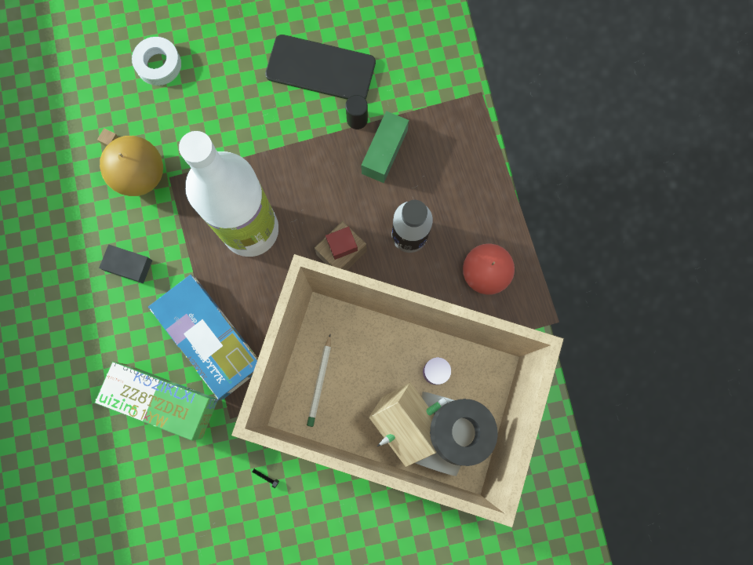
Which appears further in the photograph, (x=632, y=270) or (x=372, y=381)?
(x=632, y=270)

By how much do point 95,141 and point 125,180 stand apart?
11.7 centimetres

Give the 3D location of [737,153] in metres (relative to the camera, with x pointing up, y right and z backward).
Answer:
(0.339, 0.948, -1.895)

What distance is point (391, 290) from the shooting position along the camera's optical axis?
77.0 centimetres

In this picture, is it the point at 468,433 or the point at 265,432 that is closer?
the point at 265,432

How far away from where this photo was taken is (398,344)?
927 mm

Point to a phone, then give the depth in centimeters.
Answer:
(320,67), 98.9 centimeters

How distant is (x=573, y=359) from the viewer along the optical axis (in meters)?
1.797

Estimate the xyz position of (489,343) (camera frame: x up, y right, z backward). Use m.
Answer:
(-0.075, 0.140, -0.889)

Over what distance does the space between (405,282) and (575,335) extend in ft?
3.238

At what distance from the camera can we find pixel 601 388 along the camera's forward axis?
1785mm

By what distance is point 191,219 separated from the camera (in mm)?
958

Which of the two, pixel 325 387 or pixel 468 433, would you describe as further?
pixel 325 387

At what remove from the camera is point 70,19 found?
3.305ft

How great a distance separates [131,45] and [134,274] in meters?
0.329

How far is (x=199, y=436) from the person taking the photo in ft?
2.915

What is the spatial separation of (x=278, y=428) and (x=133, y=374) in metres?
0.187

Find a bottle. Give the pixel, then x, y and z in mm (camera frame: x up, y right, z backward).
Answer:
(411, 226), at (66, 41, -853)

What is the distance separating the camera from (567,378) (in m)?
1.789
